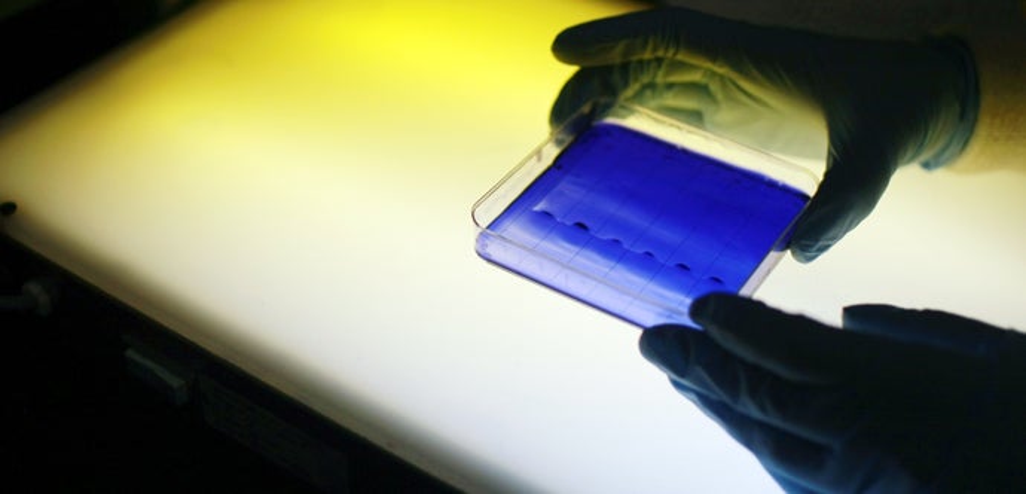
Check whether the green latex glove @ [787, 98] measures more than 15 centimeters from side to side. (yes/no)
no
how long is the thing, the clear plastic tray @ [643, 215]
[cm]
13.2
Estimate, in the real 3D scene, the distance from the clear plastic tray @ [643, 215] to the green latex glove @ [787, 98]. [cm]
11.1
